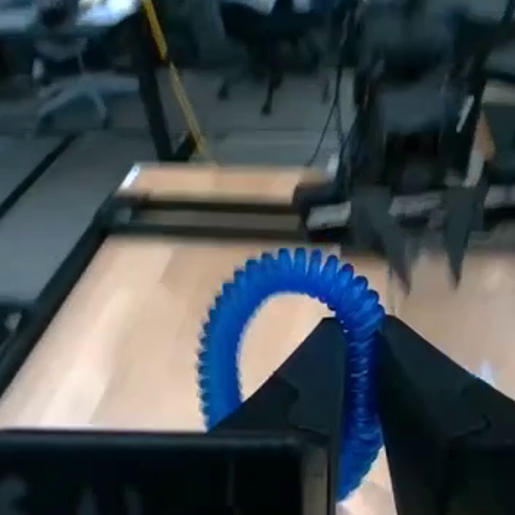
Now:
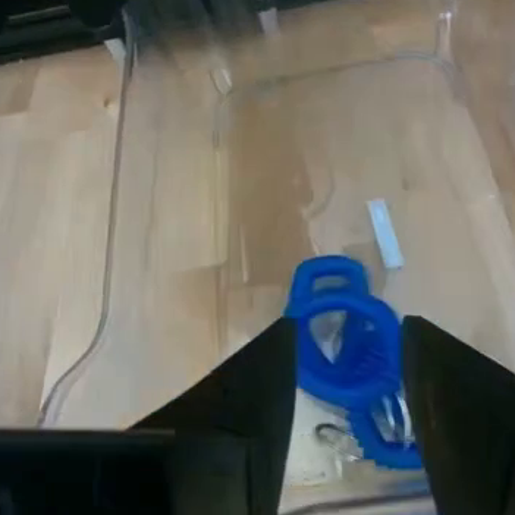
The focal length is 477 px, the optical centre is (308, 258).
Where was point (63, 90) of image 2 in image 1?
hidden
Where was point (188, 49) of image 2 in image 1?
[373, 259]
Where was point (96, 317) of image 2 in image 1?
hidden
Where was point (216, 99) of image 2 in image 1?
[391, 290]
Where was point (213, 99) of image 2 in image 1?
[389, 290]
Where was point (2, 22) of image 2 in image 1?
moved
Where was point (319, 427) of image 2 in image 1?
hidden
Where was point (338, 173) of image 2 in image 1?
[461, 345]
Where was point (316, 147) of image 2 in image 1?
[448, 328]
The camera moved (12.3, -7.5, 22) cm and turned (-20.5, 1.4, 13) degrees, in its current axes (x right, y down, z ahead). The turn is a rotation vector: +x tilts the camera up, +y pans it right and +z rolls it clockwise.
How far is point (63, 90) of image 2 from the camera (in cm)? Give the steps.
Same point in image 1: hidden, so can't triangulate
Depth ~ 32.8 cm
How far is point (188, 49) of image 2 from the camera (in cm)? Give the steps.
Same point in image 1: (373, 259)
Lens distortion: small
Corrected for the turn = (373, 259) rotated by (20.5, -1.4, -13) degrees = (343, 68)
Parallax in x = 343 - 188 = 155 px
Pixels from centre = 343 - 308 = 35 px
Depth = (focal length * move right - pixels from centre * move ahead) / parallax = (477 * 12.3 - 35 * 22) / 155 = (5867.1 - 770) / 155 = 5097.1 / 155 = 32.9 cm
